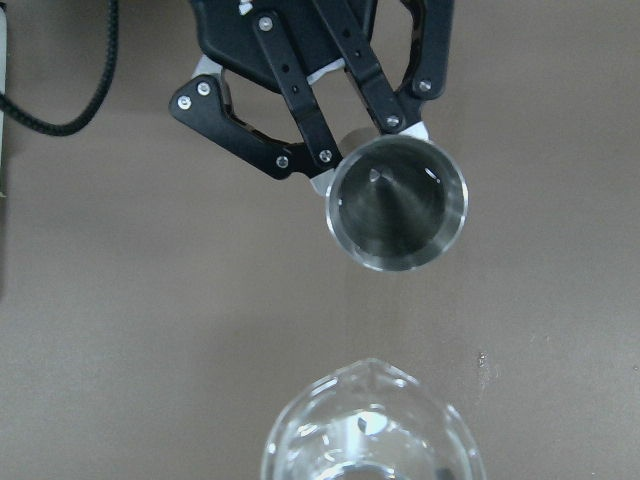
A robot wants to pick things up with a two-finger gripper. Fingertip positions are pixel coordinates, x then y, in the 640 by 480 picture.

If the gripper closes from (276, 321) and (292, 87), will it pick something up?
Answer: No

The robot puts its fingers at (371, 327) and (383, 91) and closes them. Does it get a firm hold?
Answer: Yes

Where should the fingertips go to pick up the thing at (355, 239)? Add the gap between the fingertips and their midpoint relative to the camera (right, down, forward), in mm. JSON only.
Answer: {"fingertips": [[349, 129], [422, 292]], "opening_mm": 66, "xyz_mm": [24, -10, 171]}

